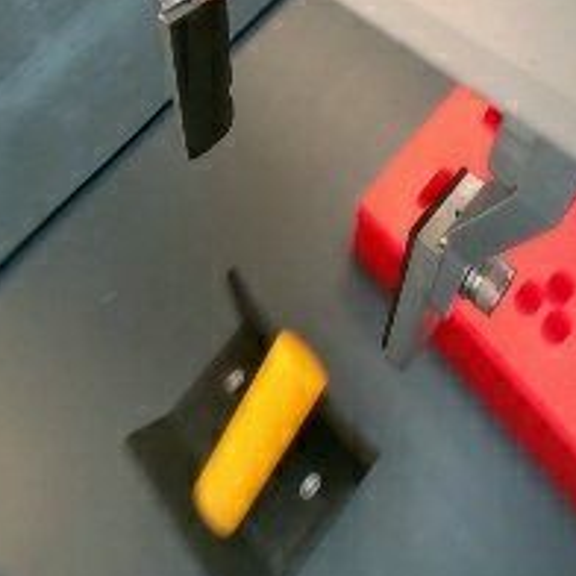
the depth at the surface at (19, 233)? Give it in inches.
14.5
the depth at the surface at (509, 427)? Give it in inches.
12.3
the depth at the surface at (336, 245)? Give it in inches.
14.4
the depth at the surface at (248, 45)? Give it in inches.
17.0
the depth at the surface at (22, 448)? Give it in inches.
12.8
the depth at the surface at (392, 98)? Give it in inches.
16.0
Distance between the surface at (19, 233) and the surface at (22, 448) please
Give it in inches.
5.2
